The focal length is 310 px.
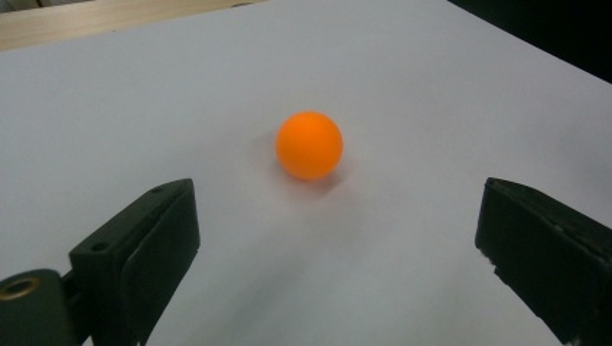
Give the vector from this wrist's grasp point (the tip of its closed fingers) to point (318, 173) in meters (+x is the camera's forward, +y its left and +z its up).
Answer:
(0.066, 0.003, 0.007)

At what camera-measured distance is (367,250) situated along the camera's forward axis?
0.568 ft

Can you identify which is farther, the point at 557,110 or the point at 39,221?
the point at 557,110

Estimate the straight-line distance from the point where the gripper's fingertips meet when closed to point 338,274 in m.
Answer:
0.066

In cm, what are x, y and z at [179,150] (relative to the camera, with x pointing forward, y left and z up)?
(19.4, 7.9, 1.4)

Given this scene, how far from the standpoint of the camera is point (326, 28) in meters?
0.322

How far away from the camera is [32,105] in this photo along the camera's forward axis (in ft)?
0.644

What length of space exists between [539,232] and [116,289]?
0.087 meters

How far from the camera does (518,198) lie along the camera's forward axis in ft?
0.228

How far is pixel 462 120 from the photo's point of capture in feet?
0.861

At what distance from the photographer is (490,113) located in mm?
276

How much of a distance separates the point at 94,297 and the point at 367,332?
4.77 inches

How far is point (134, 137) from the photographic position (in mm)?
195

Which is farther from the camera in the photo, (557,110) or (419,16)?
(419,16)

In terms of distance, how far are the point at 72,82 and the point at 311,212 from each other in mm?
188

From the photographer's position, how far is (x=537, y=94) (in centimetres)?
30.9

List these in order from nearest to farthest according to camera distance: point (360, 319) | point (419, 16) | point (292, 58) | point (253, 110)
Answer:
1. point (360, 319)
2. point (253, 110)
3. point (292, 58)
4. point (419, 16)

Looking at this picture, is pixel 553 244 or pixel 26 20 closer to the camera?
pixel 553 244

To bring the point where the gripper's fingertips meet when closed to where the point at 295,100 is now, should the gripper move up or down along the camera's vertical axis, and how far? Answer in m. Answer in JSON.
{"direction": "up", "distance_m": 0.064}

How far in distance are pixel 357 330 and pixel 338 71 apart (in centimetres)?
21.0

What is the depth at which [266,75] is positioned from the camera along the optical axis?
0.839ft

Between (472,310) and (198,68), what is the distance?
0.246 metres

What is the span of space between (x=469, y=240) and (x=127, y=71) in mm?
263

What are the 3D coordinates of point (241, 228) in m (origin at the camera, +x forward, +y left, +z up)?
(0.169, 0.035, -0.030)

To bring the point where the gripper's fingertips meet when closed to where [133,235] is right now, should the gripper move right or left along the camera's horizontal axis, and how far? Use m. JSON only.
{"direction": "left", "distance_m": 0.046}

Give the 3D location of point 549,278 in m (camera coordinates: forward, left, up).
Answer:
(0.061, -0.048, -0.021)

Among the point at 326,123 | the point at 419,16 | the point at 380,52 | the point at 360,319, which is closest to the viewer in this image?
the point at 360,319
